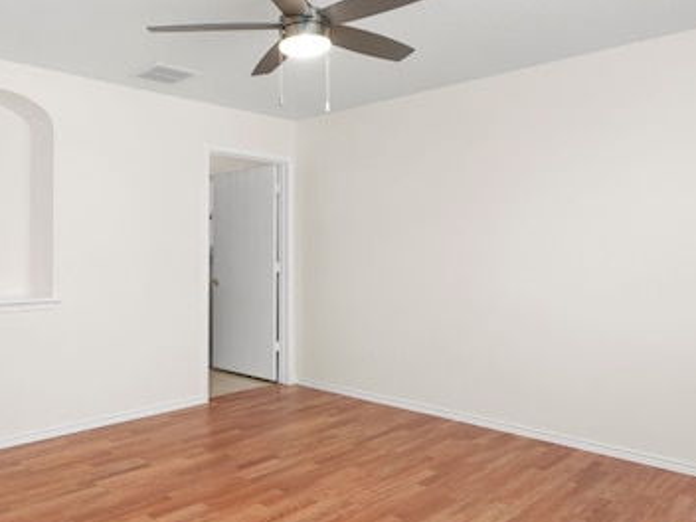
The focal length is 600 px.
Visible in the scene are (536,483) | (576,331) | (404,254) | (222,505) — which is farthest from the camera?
(404,254)

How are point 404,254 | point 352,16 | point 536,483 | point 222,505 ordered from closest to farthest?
point 352,16, point 222,505, point 536,483, point 404,254

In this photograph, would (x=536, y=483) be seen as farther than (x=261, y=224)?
No

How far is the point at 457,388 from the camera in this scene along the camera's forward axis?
4777mm

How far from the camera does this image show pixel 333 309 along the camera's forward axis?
5509 mm

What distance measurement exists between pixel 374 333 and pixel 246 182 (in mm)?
1968

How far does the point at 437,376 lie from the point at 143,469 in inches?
94.3

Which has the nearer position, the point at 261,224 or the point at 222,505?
the point at 222,505

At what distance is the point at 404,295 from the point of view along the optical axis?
5.05m

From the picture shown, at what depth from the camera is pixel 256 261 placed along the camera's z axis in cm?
584

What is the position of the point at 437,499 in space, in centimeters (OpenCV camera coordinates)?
(44, 124, 328)

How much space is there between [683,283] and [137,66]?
3611mm

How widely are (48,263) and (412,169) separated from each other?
289cm

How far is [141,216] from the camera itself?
14.6 feet

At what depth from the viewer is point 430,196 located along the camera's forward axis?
16.1ft

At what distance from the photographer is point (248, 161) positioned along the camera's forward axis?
19.3 feet

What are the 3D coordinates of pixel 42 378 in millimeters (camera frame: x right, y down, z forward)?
(-2080, 804, 3844)

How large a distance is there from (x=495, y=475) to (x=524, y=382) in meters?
0.96

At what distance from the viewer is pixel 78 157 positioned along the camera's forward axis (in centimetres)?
403

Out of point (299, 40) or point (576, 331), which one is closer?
point (299, 40)

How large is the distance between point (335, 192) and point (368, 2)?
314cm

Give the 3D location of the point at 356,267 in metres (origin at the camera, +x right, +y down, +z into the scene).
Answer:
(0.05, 0.06, 5.34)

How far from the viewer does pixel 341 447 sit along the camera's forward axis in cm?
400
